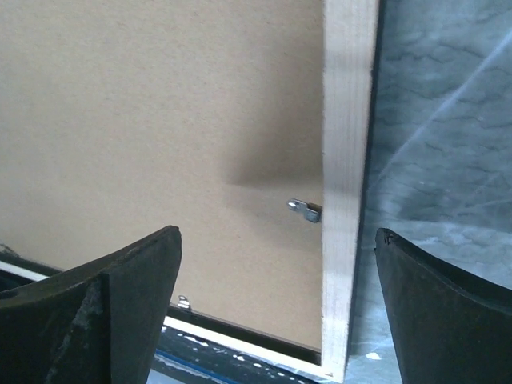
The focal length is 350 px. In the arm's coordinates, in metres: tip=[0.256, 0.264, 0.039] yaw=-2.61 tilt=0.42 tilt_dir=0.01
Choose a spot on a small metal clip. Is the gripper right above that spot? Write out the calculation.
Small metal clip: pixel (310, 210)
Going straight down, the gripper lands at: (296, 201)
Offset right in the picture ≈ 0.007 m
Offset up in the picture ≈ -0.003 m
Picture right, in the arm's axes = (cos(yaw), sin(yaw)) = (cos(-2.61), sin(-2.61)) = (-0.862, -0.507)
Picture up, in the arm's axes = (-sin(yaw), cos(yaw)) = (0.507, -0.862)
Move = offset right × picture right + offset up × picture up = 0.007 × (-0.862, -0.507) + (-0.003) × (0.507, -0.862) = (-0.008, -0.001) m
Goal = tip + move = (0.256, 0.264) + (-0.008, -0.001) = (0.248, 0.263) m
Length of the move = √((-0.008)² + (-0.001)²) = 0.008 m
Lined up (within 0.02 m)? 0.008 < 0.02, so yes
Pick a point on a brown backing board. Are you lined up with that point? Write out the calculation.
Brown backing board: pixel (134, 107)
Going straight down, the gripper lands at: (296, 201)
Offset right in the picture ≈ -0.084 m
Offset up in the picture ≈ 0.035 m
Picture right, in the arm's axes = (cos(yaw), sin(yaw)) = (cos(-2.61), sin(-2.61)) = (-0.862, -0.507)
Picture up, in the arm's axes = (-sin(yaw), cos(yaw)) = (0.507, -0.862)
Move = offset right × picture right + offset up × picture up = -0.084 × (-0.862, -0.507) + 0.035 × (0.507, -0.862) = (0.090, 0.012) m
Goal = tip + move = (0.256, 0.264) + (0.090, 0.012) = (0.346, 0.276) m
Length of the move = √(0.090² + 0.012²) = 0.091 m
Lined up (within 0.02 m)? 0.091 ≥ 0.02, so no
